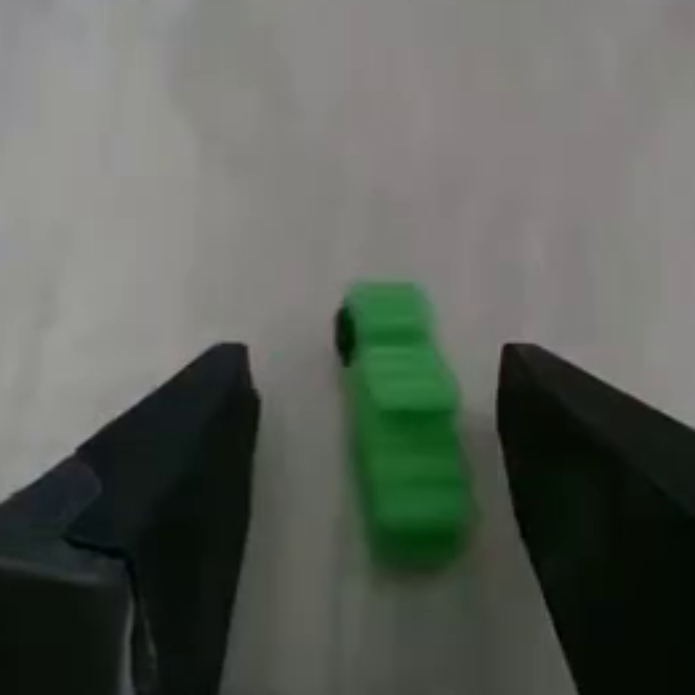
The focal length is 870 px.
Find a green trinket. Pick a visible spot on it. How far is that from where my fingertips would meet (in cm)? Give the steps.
Where the fingertips would meet: at (372, 389), depth ≈ 11.0 cm
Green trinket: at (403, 454), depth ≈ 10.3 cm
Ahead = object depth − fingertip depth = 10.3 − 11.0 = -0.7 cm
Right of the fingertips ≈ 0.3 cm
Down from the fingertips ≈ 0.7 cm
Distance = √(ahead² + right² + down²) = √((-0.7)² + 0.3² + 0.7²) = 1.0 cm
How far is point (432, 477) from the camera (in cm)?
10.1
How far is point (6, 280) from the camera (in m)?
0.120
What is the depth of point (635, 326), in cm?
11.7
